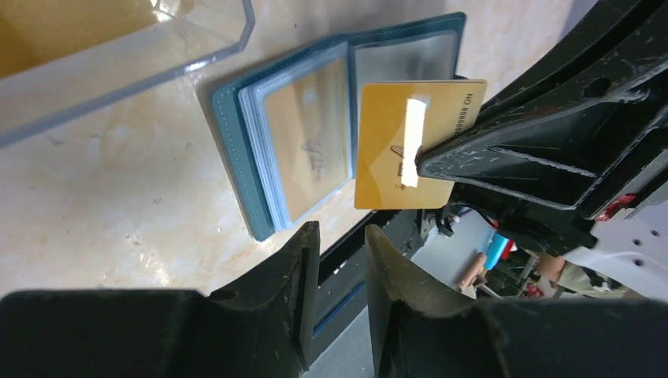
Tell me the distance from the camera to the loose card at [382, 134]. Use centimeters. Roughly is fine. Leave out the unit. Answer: 16
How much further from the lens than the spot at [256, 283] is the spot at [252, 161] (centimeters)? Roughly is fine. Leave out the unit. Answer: 9
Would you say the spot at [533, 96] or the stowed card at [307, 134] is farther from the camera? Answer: stowed card at [307, 134]
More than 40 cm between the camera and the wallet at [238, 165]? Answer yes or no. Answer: No
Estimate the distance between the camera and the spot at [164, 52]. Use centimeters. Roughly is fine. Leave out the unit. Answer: 13
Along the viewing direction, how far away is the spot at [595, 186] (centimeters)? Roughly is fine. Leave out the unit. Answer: 16
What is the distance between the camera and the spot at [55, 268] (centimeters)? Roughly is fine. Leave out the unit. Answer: 13
